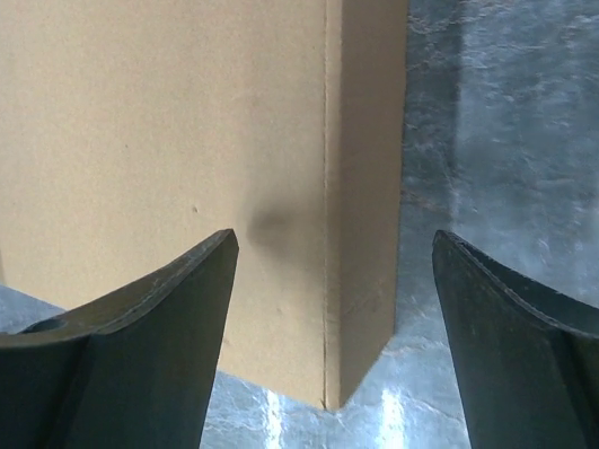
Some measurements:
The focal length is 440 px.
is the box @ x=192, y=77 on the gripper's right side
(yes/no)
No
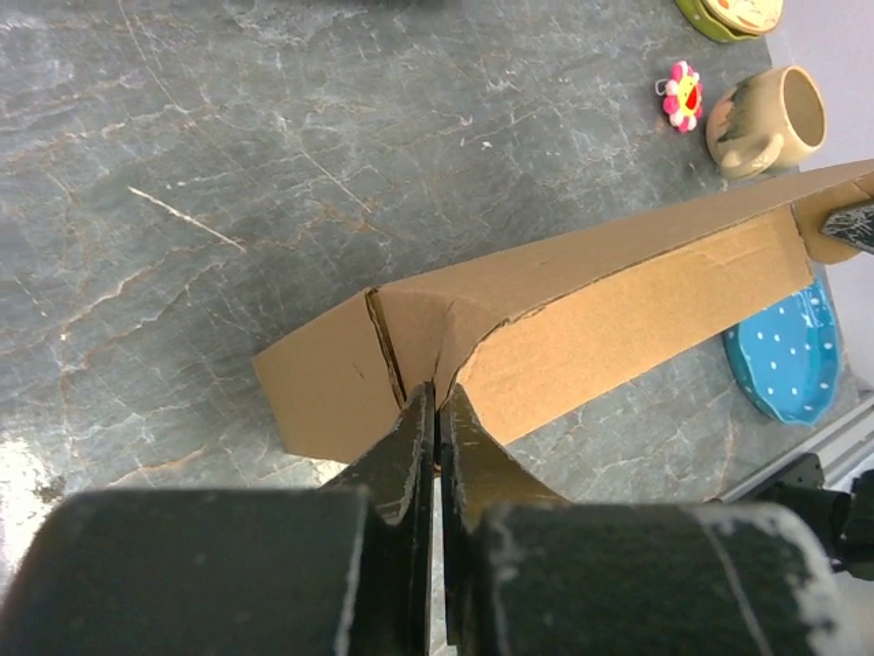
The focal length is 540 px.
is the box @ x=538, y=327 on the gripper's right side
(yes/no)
Yes
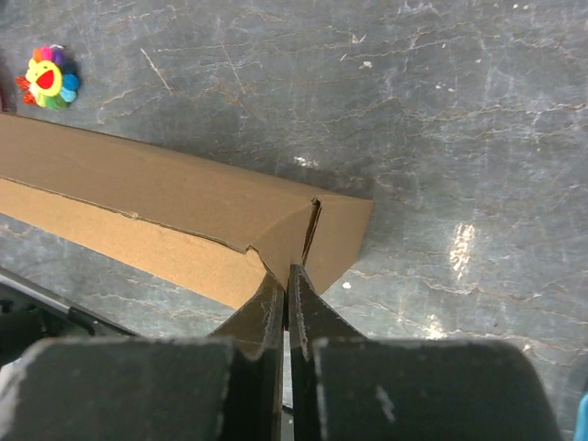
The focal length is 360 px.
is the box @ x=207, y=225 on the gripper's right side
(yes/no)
No
